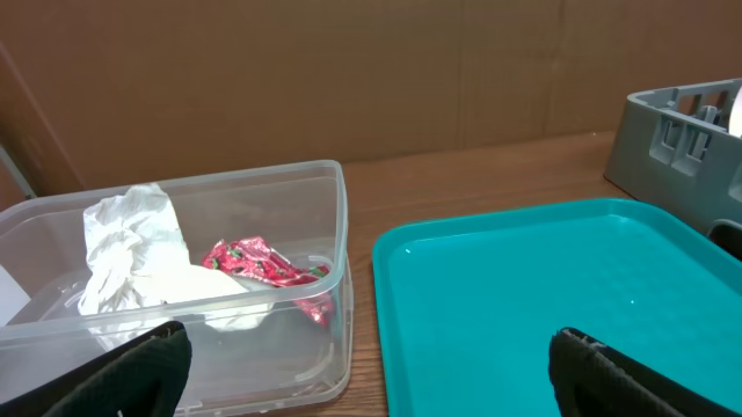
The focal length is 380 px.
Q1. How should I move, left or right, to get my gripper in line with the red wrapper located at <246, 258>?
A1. left

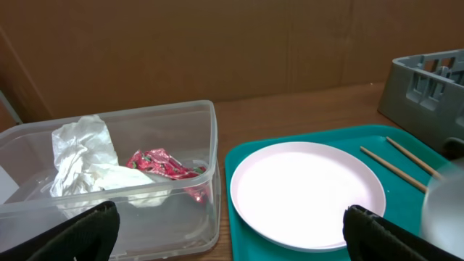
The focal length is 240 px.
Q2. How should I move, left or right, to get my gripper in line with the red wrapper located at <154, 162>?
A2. left

